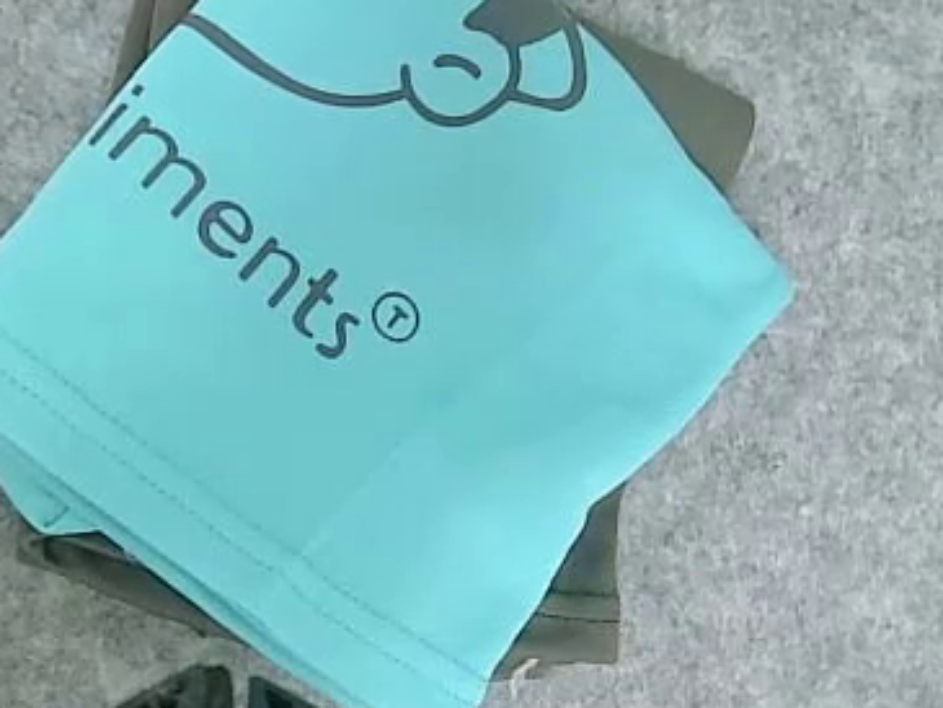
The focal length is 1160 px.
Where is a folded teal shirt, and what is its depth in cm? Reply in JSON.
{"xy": [373, 334], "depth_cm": 26.6}
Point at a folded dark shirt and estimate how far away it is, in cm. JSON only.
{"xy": [600, 605], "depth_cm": 30.1}
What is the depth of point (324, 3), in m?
0.264
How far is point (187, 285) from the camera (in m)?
0.252
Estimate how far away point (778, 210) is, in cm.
33.6
